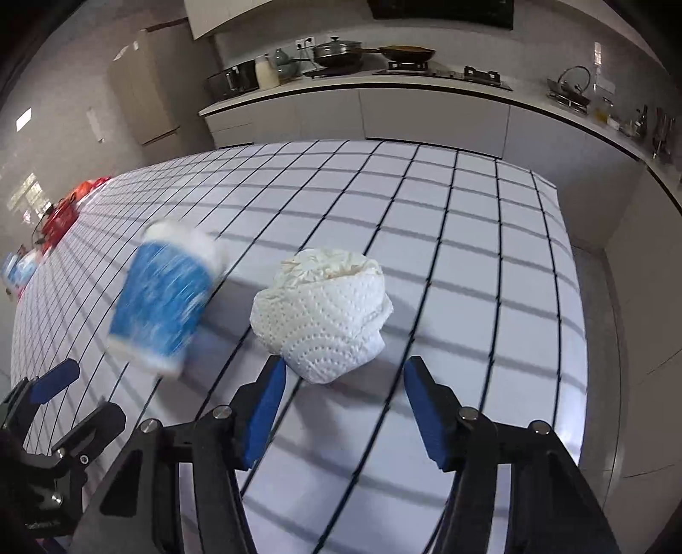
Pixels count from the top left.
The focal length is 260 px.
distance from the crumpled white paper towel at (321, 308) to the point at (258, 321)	0.034 metres.
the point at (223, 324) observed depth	0.156 metres.
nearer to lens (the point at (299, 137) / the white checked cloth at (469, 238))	The white checked cloth at (469, 238).
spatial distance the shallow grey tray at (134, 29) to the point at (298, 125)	Shallow grey tray not visible.
